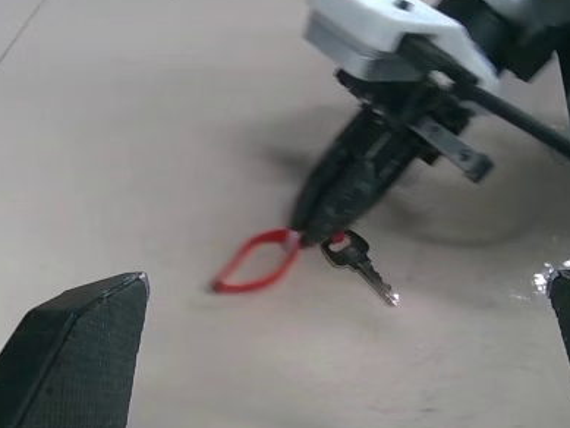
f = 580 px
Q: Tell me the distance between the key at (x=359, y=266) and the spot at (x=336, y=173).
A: 4.8 centimeters.
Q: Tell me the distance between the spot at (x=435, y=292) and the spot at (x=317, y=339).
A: 6.5 centimeters.
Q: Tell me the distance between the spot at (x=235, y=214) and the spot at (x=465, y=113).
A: 13.5 centimeters.
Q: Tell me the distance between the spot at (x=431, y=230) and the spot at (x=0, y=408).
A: 27.3 centimeters.
